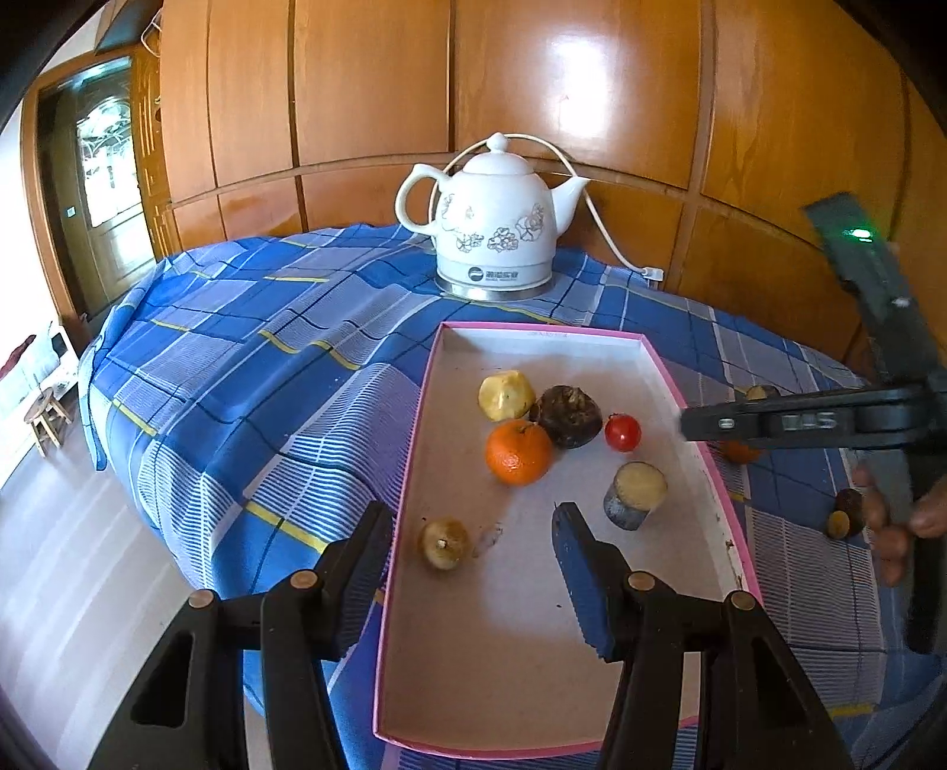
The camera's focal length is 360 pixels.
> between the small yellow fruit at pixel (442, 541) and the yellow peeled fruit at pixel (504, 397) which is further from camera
The yellow peeled fruit
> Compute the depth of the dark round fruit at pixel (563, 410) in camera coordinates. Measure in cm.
23.6cm
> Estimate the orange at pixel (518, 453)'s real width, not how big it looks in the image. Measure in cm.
3.9cm
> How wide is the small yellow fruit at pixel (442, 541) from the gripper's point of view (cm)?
2.5cm
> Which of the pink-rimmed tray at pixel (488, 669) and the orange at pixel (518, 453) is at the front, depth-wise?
The pink-rimmed tray
